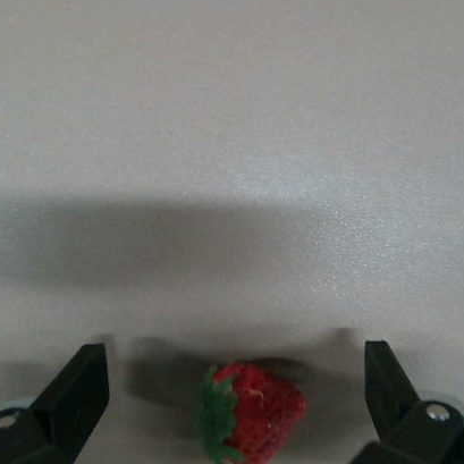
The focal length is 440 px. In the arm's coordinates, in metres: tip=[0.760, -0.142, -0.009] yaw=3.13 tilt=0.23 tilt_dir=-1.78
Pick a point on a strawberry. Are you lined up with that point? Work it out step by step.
Strawberry: pixel (249, 407)
Going straight down, the gripper lands at: (237, 353)
Error right in the image ≈ 0.004 m
Error up in the image ≈ -0.008 m
Image right, in the arm's axes = (cos(yaw), sin(yaw)) = (cos(3.13), sin(3.13)) = (-1.000, 0.012)
Image up, in the arm's axes = (-sin(yaw), cos(yaw)) = (-0.012, -1.000)
Move = error right · image right + error up · image up = 0.004 · (-1.000, 0.012) + (-0.008) · (-0.012, -1.000) = (-0.004, 0.008) m
New position = tip + move = (0.760, -0.142) + (-0.004, 0.008) = (0.756, -0.134) m
Length of the move = √((-0.004)² + 0.008²) = 0.009 m
Lined up (within 0.02 m)? 0.009 < 0.02, so yes
